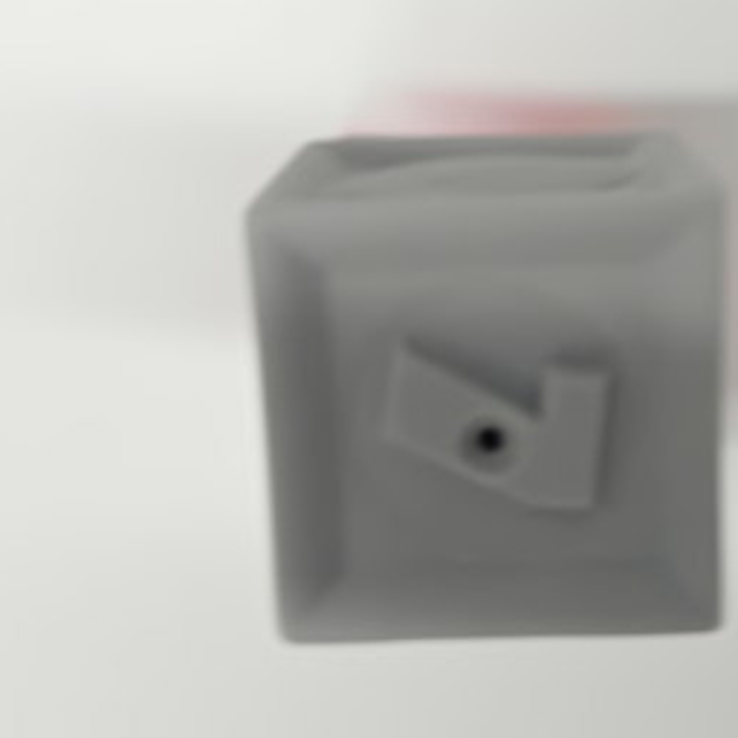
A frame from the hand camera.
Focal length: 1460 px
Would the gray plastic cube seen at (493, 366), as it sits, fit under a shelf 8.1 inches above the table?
yes
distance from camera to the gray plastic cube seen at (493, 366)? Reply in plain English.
Seen from the camera, the gray plastic cube seen at (493, 366) lies at a depth of 6.7 inches.
